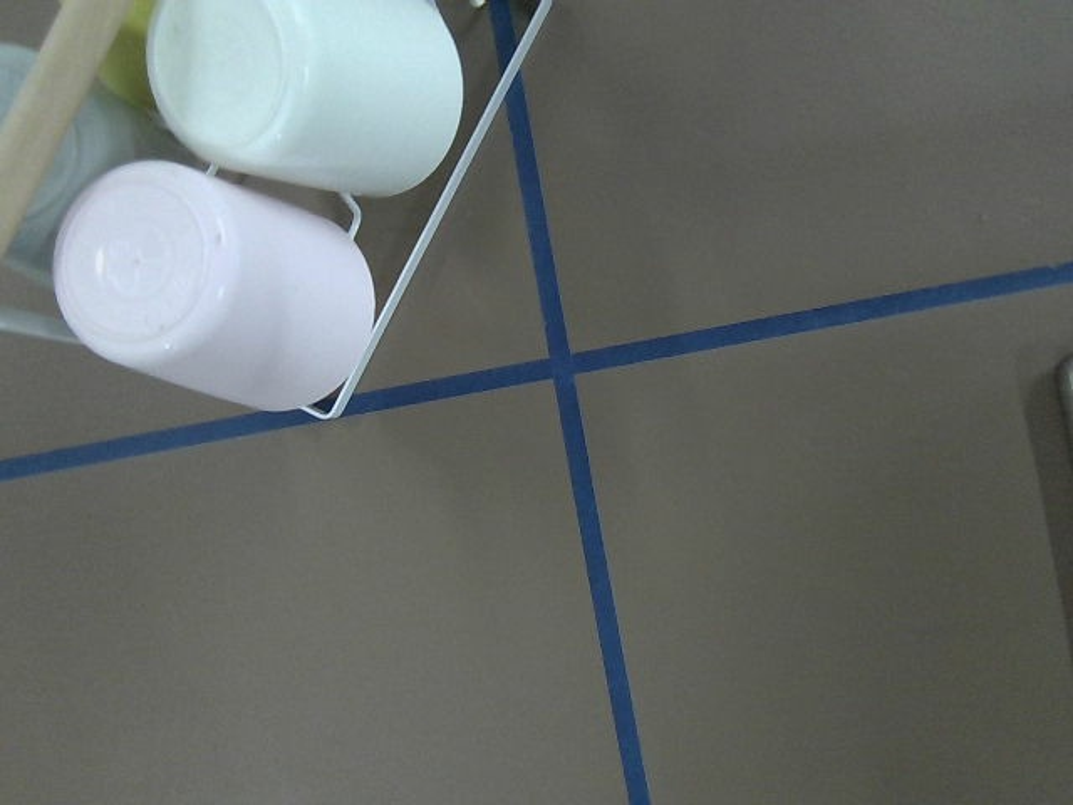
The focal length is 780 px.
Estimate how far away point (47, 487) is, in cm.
38.1
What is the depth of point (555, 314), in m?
0.372
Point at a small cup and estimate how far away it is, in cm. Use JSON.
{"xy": [203, 284], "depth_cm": 21.3}
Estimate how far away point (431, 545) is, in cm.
37.3
